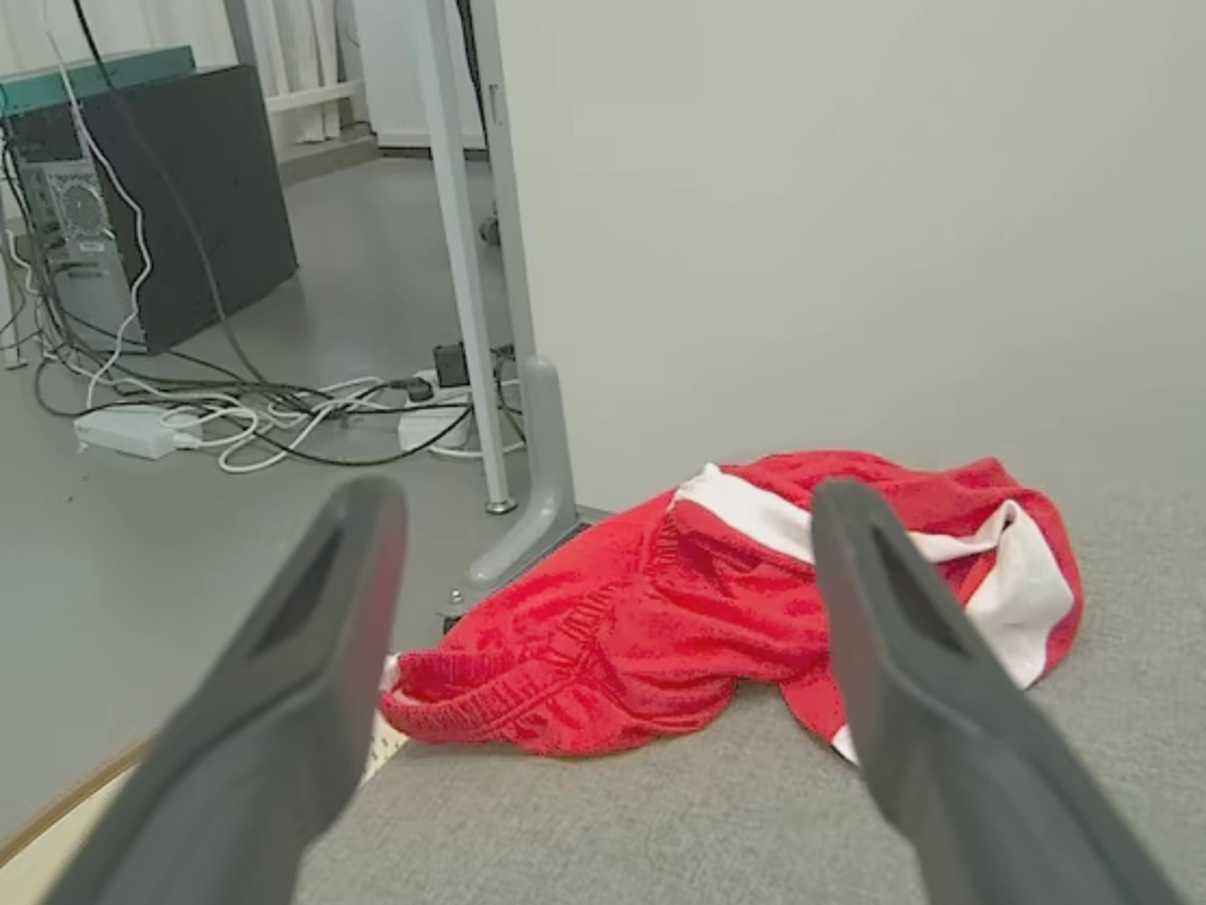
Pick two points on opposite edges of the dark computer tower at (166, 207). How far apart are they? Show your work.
True size ≈ 45.3 cm
Edges: (34, 235), (280, 184)
Size in pixels = √((280 - 34)² + (235 - 184)²) = 251 px
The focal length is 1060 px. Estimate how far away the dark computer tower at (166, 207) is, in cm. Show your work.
Depth = focal length · true size / size in pixels = 1060 · 45.3 / 251 = 191.3 cm
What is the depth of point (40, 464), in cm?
150.6
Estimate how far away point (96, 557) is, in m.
1.233
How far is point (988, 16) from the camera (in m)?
0.712
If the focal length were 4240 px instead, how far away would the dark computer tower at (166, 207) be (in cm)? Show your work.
Depth = focal length · true size / size in pixels = 4240 · 45.3 / 251 = 765.2 cm
